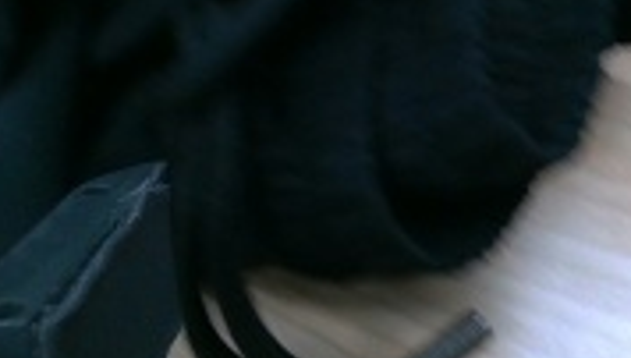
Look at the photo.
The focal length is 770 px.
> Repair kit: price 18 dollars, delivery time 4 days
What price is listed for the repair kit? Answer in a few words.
18 dollars
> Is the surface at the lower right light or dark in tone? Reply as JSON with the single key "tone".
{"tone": "light"}
> What's the depth of the surface at (x=271, y=214) in this frame? (Unit: cm) Tell me briefly.
I'd estimate 12.7 cm.
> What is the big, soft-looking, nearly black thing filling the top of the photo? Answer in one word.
Fabric
> distance from camera to the surface at (x=451, y=274)? (Unit: cm) Tell me briefly.
Roughly 16.4 cm from the viewpoint.
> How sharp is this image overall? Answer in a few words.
Blurry and out of focus
> 20 cm — is the spot at (x=469, y=97) closer than that to the camera?
yes
